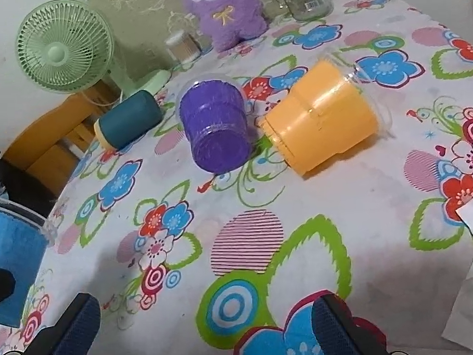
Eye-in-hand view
Operator: If this photo were mirrored horizontally, which would appear on the left, the orange cup near x=326, y=116 or the blue cup near x=5, y=233? Return JSON.
Robot: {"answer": "the orange cup"}
Operator: If the arm adds an item to the left end of the row formed by the blue cup near x=5, y=233 and the orange cup near x=326, y=116, which one does it go next to, the blue cup near x=5, y=233 or the orange cup near x=326, y=116? Return JSON.
Robot: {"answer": "the blue cup"}
